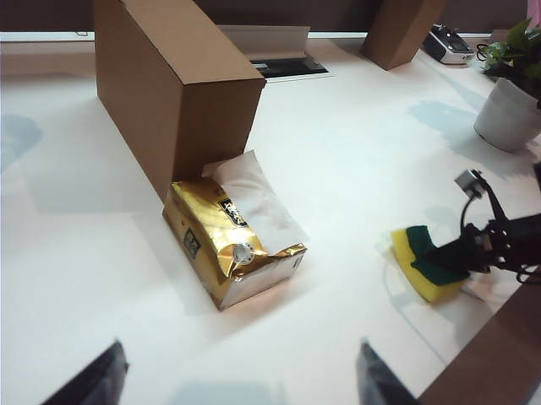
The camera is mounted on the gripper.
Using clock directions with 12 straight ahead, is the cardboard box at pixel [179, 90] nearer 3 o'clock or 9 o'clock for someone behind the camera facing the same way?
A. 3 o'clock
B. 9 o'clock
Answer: B
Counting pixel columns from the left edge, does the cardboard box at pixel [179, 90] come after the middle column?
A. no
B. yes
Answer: A
